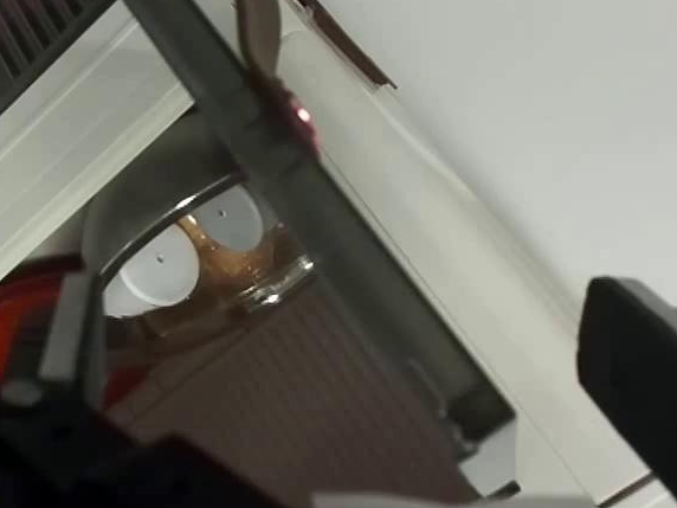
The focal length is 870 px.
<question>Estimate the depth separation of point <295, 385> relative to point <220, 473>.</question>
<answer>Approx. 18.8 inches.</answer>
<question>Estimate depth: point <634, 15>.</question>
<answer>Approx. 19.8 inches.</answer>
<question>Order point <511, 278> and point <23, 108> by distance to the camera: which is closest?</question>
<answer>Point <511, 278>.</answer>
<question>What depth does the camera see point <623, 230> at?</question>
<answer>Approx. 19.7 inches.</answer>
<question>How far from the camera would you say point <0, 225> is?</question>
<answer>Approx. 15.7 inches.</answer>
